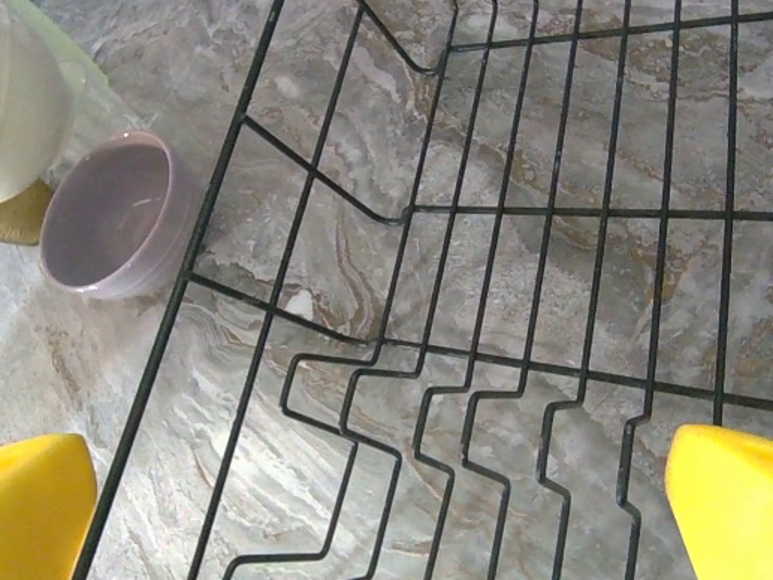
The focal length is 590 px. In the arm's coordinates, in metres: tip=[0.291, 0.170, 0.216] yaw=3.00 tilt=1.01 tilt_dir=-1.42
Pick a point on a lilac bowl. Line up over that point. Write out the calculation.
Lilac bowl: pixel (121, 214)
Where the gripper would land: (569, 517)
Error right in the picture: about -0.284 m
Error up in the picture: about 0.213 m
Picture right, in the arm's axes = (cos(yaw), sin(yaw)) = (cos(3.00), sin(3.00)) = (-0.990, 0.141)
Picture up, in the arm's axes = (-sin(yaw), cos(yaw)) = (-0.141, -0.990)
Move = error right * picture right + error up * picture up = -0.284 * (-0.990, 0.141) + 0.213 * (-0.141, -0.990) = (0.251, -0.251) m
New position = tip + move = (0.291, 0.170) + (0.251, -0.251) = (0.542, -0.081) m
Length of the move = sqrt(0.251^2 + (-0.251)^2) = 0.355 m
Lined up before moving (within 0.02 m)? 0.355 >= 0.02, so no
